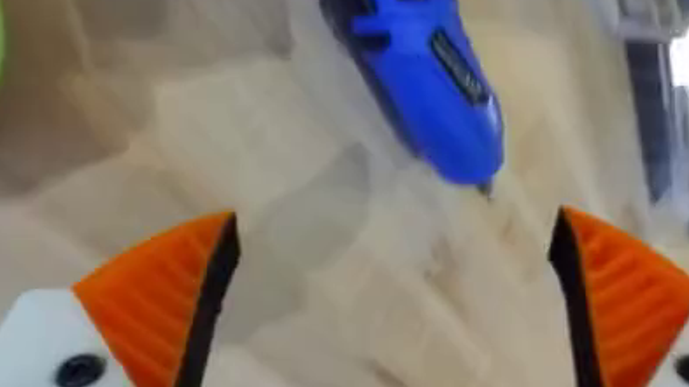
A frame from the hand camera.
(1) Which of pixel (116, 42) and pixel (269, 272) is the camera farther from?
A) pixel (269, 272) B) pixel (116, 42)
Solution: A
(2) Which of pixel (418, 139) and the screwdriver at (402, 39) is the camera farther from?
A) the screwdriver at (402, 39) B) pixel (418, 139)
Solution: B
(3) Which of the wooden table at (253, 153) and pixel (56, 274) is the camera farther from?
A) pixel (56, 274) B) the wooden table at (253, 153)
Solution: B
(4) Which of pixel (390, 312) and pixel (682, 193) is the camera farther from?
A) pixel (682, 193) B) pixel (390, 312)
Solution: A
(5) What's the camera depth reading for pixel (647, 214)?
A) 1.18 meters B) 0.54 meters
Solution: B
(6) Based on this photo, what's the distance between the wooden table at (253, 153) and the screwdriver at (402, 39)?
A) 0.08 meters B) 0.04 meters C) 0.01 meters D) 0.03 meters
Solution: A
